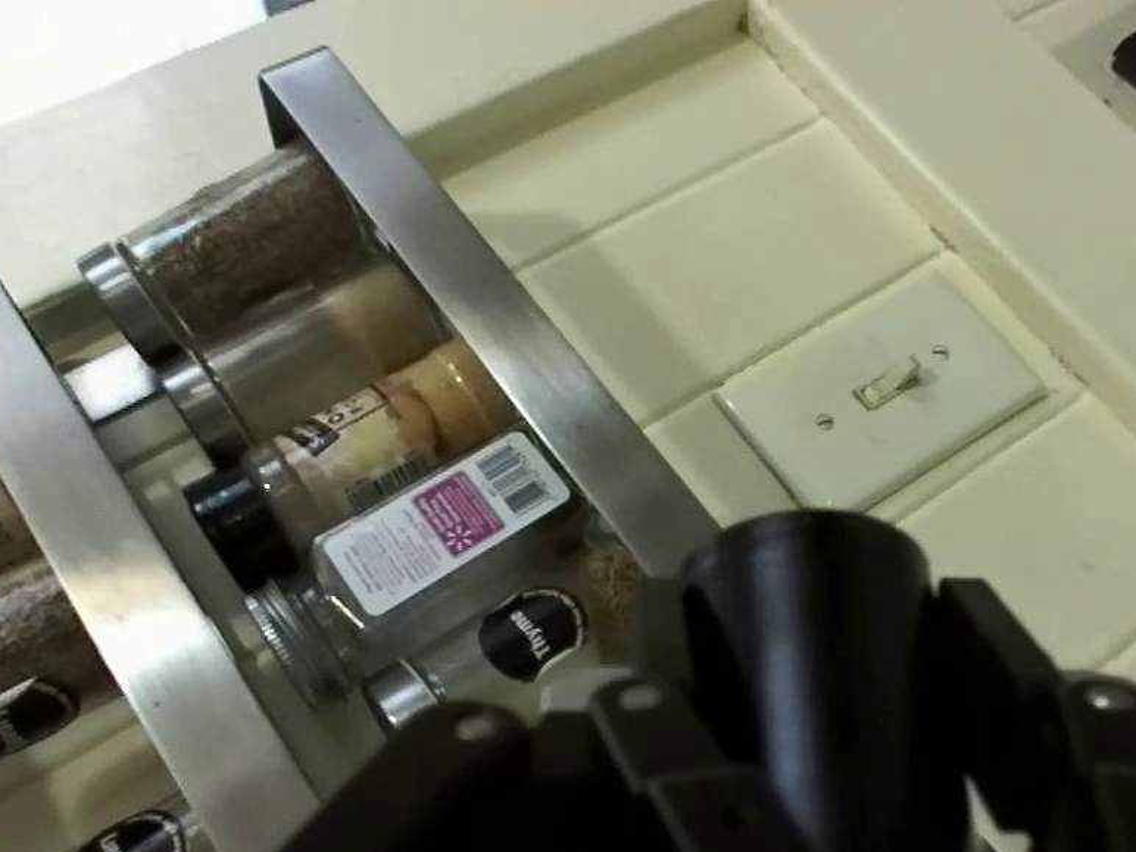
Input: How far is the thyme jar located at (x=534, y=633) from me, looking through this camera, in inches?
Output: 11.9 inches
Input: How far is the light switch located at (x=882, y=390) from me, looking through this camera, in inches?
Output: 16.1 inches
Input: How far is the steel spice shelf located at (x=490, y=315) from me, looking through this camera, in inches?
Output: 12.3 inches
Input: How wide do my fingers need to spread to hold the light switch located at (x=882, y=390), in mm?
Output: 71 millimetres
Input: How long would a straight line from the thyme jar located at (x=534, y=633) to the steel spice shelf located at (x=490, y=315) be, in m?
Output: 0.092 metres
